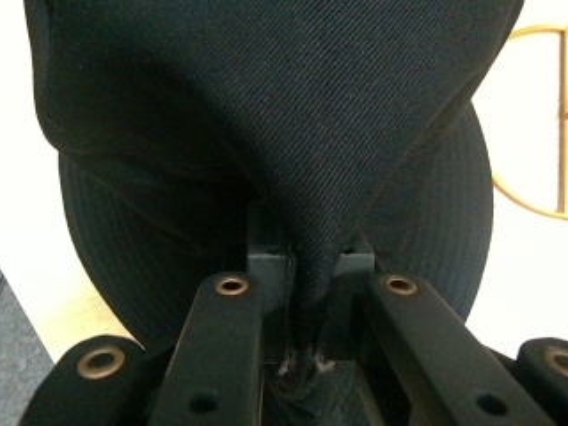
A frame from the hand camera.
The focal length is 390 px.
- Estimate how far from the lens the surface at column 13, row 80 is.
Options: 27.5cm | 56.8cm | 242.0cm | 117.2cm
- 27.5cm
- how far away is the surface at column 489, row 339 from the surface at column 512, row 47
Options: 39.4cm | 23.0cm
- 23.0cm
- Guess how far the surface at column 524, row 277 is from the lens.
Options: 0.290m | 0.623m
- 0.290m
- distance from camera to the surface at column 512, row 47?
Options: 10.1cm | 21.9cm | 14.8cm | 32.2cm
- 32.2cm
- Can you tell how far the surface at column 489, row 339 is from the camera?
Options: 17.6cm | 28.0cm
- 28.0cm
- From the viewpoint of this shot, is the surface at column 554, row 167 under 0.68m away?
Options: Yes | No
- Yes
